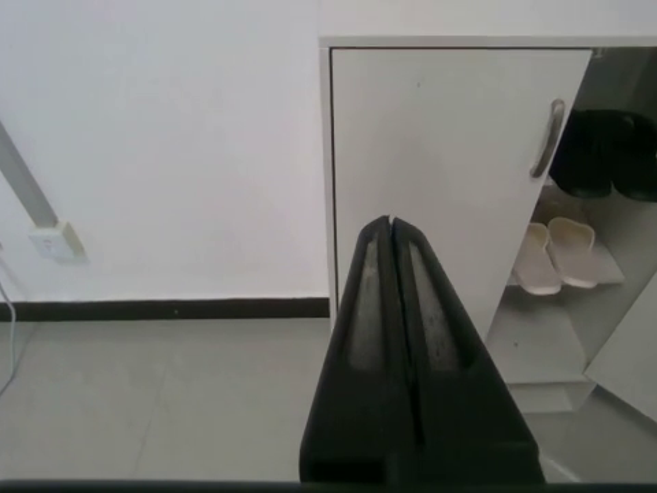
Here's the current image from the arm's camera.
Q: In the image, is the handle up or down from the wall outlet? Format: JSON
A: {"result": "up"}
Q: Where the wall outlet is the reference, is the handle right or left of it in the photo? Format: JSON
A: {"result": "right"}
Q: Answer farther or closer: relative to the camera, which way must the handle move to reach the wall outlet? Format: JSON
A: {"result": "farther"}
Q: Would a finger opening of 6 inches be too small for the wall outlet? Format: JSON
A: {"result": false}
